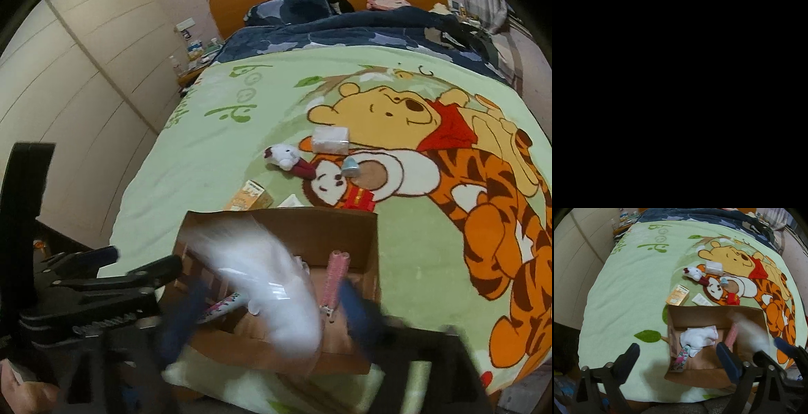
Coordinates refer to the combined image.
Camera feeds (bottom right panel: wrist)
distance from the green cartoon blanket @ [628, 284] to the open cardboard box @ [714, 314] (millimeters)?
356
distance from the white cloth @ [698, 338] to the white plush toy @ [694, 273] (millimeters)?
228
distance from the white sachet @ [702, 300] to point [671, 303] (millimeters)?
116
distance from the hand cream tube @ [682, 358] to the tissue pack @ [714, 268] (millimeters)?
359
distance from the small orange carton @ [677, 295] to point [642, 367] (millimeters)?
269
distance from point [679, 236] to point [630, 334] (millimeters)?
608
